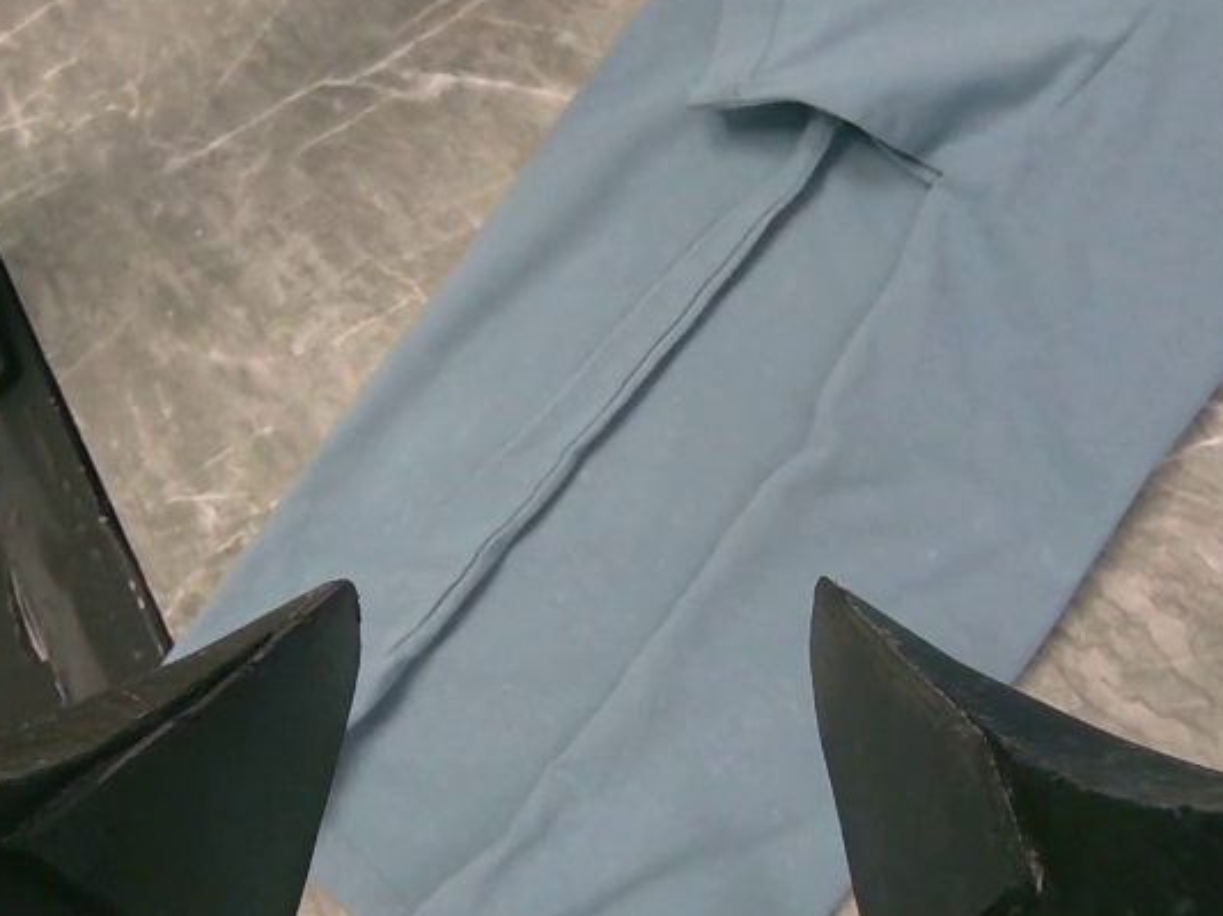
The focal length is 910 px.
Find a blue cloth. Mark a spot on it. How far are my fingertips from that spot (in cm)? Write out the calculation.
Where the fingertips would meet: at (579, 605), depth ≈ 14.9 cm
Blue cloth: at (893, 244), depth ≈ 33.8 cm
Ahead = object depth - fingertip depth = 33.8 - 14.9 = 18.9 cm
Right of the fingertips ≈ 11.1 cm
Down from the fingertips ≈ -11.2 cm
Total distance = √(ahead² + right² + down²) = √(18.9² + 11.1² + (-11.2)²) = 24.6 cm
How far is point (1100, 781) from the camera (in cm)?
7.0
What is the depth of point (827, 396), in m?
0.34
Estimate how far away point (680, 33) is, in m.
0.38
